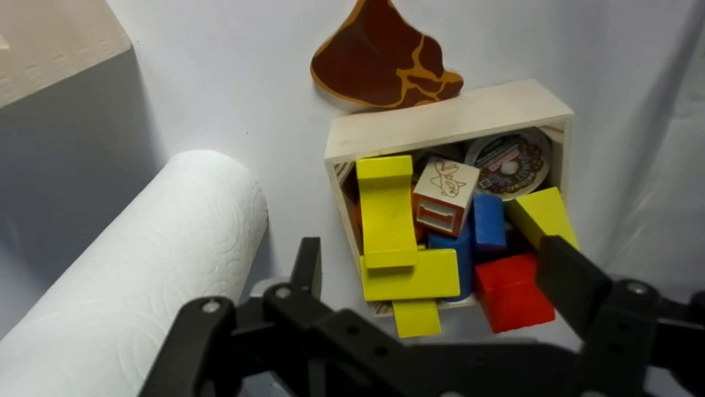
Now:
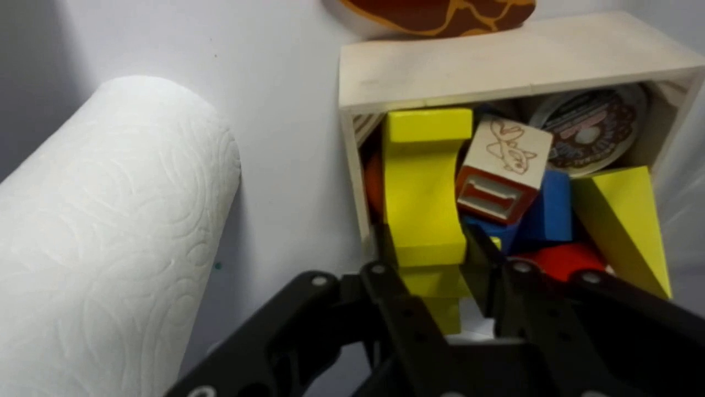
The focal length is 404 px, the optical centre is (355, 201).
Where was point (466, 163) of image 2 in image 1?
[414, 192]
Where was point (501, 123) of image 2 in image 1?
[442, 163]
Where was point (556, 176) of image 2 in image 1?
[488, 198]
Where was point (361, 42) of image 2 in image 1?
[346, 116]
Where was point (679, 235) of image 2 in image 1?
[647, 253]
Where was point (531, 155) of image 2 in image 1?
[462, 184]
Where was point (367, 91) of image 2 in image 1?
[343, 147]
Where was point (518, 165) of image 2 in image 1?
[451, 191]
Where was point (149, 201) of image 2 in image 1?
[201, 229]
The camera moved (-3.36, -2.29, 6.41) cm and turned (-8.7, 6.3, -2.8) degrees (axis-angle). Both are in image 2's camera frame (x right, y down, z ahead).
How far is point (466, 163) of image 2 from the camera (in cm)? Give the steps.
In image 1: (414, 192)
Lens distortion: small
With the camera's turn undone = (414, 192) rotated by (8.7, -6.3, 2.8) degrees = (372, 132)
Parallax in x = 372 - 466 = -94 px
Pixels from centre = 372 - 355 = 17 px
Depth = (focal length * move right - pixels from centre * move ahead) / parallax = (404 * (-3.36) - 17 * 6.41) / (-94) = (-1357.44 - 108.97) / (-94) = -1466.41 / (-94) = 15.6 cm
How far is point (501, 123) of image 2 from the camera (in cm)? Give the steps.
In image 1: (442, 163)
Lens distortion: small
With the camera's turn undone = (442, 163) rotated by (8.7, -6.3, 2.8) degrees = (401, 104)
Parallax in x = 401 - 501 = -100 px
Pixels from centre = 401 - 355 = 46 px
Depth = (focal length * move right - pixels from centre * move ahead) / parallax = (404 * (-3.36) - 46 * 6.41) / (-100) = (-1357.44 - 294.86) / (-100) = -1652.3 / (-100) = 16.5 cm
